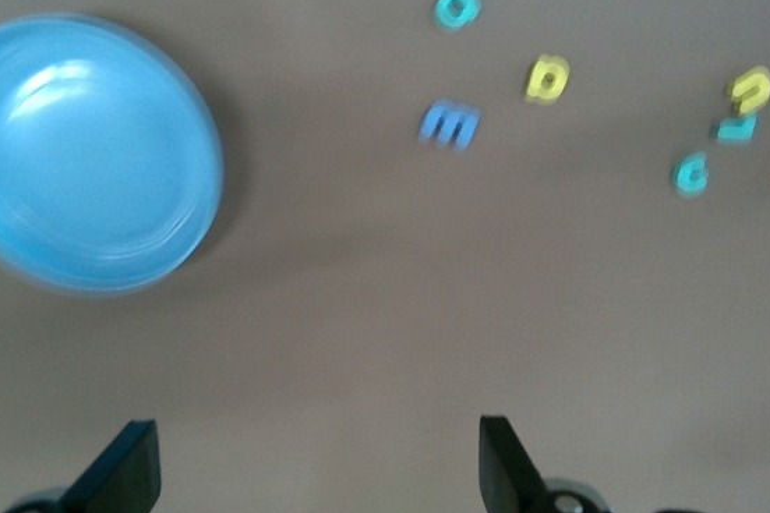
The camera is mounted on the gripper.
Lining the jaws up with the blue plate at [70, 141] requires a translation of 197 mm left and 102 mm up.
Along the camera's viewing axis, the blue plate is 390 mm out.
